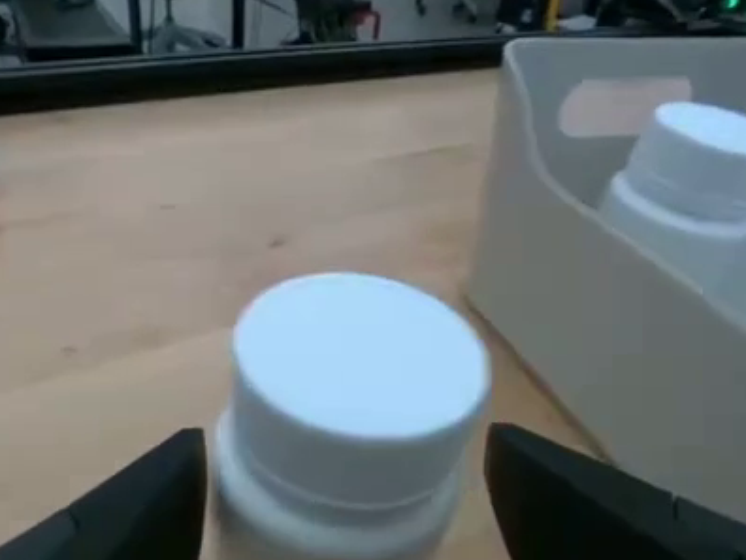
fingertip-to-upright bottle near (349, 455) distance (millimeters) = 35
